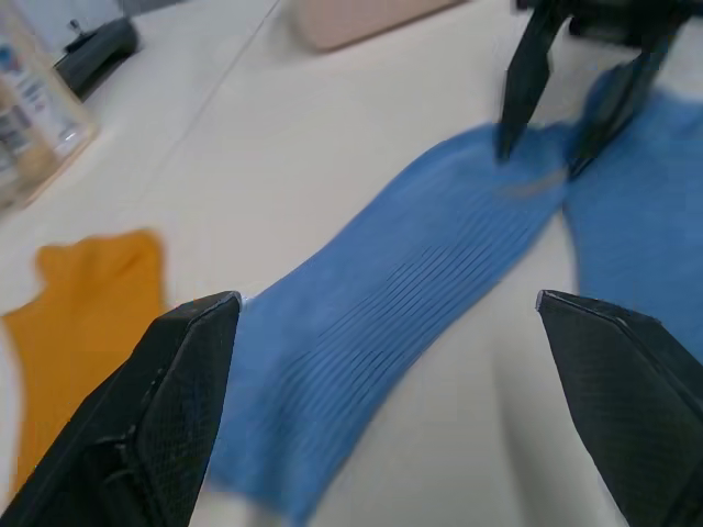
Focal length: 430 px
Q: Estimate the distance from the camera to pixel (573, 359).
(1) 34 millimeters (2) 54 millimeters (3) 85 millimeters
A: (3) 85 millimeters
Q: How far is pixel (494, 197) from me, looking through this camera?
(1) 62 millimeters (2) 111 millimeters (3) 199 millimeters
A: (3) 199 millimeters
Q: Estimate the distance that separates pixel (316, 331) and pixel (494, 197).
(1) 101 millimeters (2) 63 millimeters
A: (1) 101 millimeters
Q: which one is more distant pixel (272, 436) or pixel (316, 331)
(1) pixel (316, 331) (2) pixel (272, 436)
A: (1) pixel (316, 331)
Q: Estimate how far from the lens pixel (648, 368) is.
(1) 41 millimeters (2) 64 millimeters (3) 26 millimeters
A: (2) 64 millimeters
Q: Looking at this photo, what's the depth of pixel (70, 126)?
(1) 820 millimeters (2) 387 millimeters (3) 1738 millimeters
A: (2) 387 millimeters
Q: Distance of pixel (272, 436) relative to pixel (70, 126)?
(1) 188 millimeters (2) 371 millimeters (3) 732 millimeters
A: (2) 371 millimeters
Q: What's the camera's distance to pixel (375, 472)?
(1) 138 millimeters (2) 300 millimeters (3) 652 millimeters (4) 64 millimeters
A: (1) 138 millimeters
